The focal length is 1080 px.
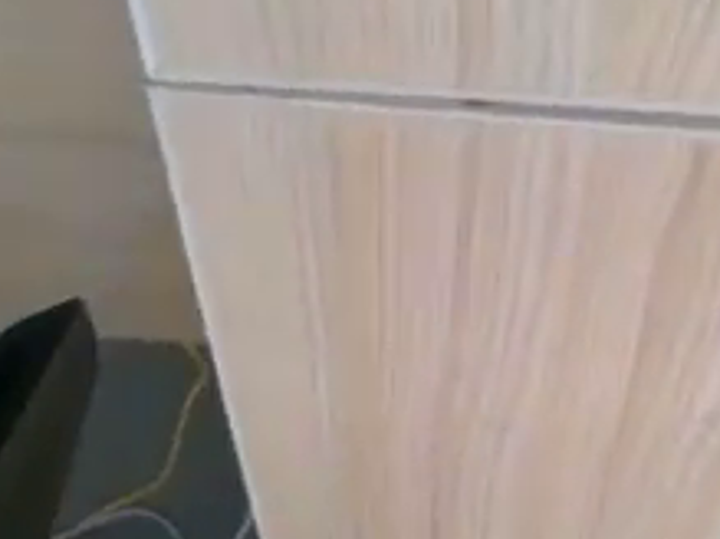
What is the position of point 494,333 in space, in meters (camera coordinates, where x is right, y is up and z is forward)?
(0.054, -0.026, 0.424)

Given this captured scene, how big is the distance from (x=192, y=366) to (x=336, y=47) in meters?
0.915

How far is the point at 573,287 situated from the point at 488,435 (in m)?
0.111

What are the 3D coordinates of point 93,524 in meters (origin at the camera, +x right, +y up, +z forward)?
(-0.271, -0.263, 1.108)

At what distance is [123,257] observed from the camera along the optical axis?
1106 millimetres

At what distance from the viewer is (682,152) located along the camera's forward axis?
0.344 m

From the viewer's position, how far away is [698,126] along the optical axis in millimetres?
336

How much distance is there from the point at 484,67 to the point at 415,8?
0.096ft

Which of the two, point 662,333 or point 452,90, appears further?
point 662,333

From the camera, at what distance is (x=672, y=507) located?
1.741 ft

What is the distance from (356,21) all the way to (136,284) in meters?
0.860

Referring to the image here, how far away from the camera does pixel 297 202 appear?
0.370 metres

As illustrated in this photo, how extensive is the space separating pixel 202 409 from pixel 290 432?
2.296ft

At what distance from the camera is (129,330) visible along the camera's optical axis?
120.2cm

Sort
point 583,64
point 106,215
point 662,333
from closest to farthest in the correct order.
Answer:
point 583,64 < point 662,333 < point 106,215

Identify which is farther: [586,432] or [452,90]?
[586,432]

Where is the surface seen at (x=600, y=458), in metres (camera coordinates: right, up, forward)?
(0.114, -0.090, 0.496)

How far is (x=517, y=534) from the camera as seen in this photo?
22.04 inches

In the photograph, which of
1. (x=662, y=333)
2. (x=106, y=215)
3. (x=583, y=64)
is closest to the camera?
(x=583, y=64)

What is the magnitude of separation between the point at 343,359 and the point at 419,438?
7.1 cm

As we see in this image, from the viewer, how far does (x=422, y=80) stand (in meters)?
0.327

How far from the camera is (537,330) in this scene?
1.381 ft

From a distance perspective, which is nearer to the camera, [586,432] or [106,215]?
[586,432]
